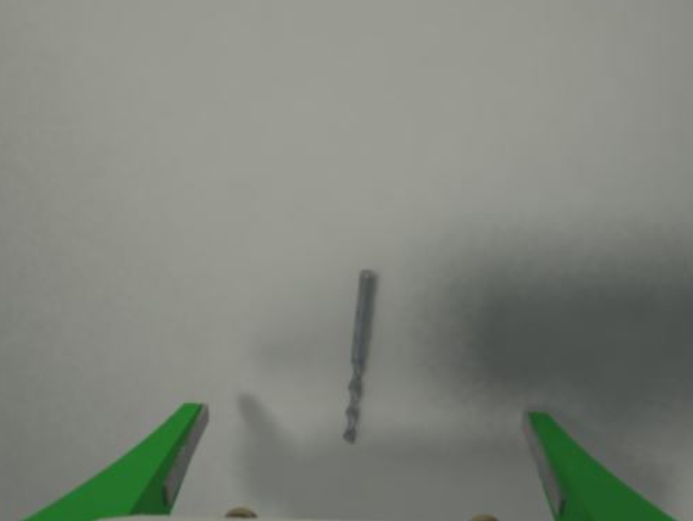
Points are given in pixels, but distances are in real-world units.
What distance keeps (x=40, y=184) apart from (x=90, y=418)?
0.262ft

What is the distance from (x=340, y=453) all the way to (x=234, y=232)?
75mm

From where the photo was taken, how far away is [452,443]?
16.8 cm

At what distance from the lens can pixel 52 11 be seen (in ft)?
0.421

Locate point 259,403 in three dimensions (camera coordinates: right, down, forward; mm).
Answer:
(-25, 41, 175)

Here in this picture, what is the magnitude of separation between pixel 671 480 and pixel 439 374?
67 millimetres

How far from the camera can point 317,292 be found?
0.495 feet

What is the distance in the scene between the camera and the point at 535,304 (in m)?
0.140

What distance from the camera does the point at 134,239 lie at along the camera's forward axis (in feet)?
0.506

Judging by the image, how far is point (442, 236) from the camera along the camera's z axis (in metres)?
0.136

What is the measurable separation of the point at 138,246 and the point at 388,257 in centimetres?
6.3

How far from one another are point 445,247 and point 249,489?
0.357 feet

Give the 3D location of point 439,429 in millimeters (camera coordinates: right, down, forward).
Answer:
(25, 46, 166)

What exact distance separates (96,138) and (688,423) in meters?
0.156

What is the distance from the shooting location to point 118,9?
0.410 feet

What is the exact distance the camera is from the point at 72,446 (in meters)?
0.202

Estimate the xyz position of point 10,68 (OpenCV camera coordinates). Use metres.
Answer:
(-0.074, -0.042, 0.137)

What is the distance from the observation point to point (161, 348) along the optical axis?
0.562ft

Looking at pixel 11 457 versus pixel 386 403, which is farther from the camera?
pixel 11 457
